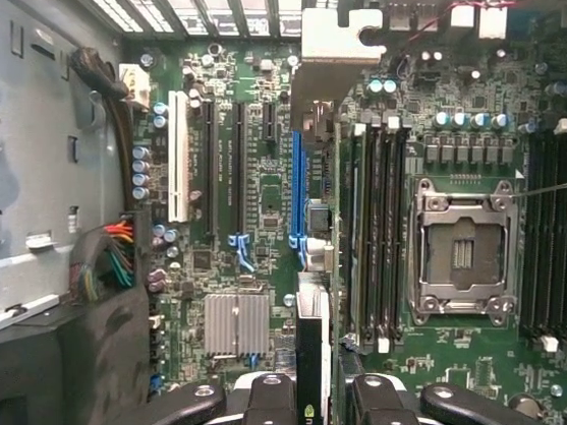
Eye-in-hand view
(1) Depth estimate for point column 436, row 122, please.
A. 5 inches
B. 46 inches
C. 11 inches
D. 22 inches
Solution: C. 11 inches
(2) What distance separates point column 128, row 100 from the camera?
A. 16 inches
B. 10 inches
Solution: B. 10 inches
(3) Depth of the empty CPU socket @ column 462, row 245 from the viewer?
A. 23 inches
B. 11 inches
C. 5 inches
D. 2 inches
Solution: B. 11 inches
(4) Give an estimate of the distance between point column 162, row 347 and point column 128, row 100.
A. 4 inches
B. 7 inches
Solution: B. 7 inches
(5) Report the point-to-point distance between point column 532, row 120 and the empty CPU socket @ column 462, row 245. No need to be exact.
Solution: 4 inches
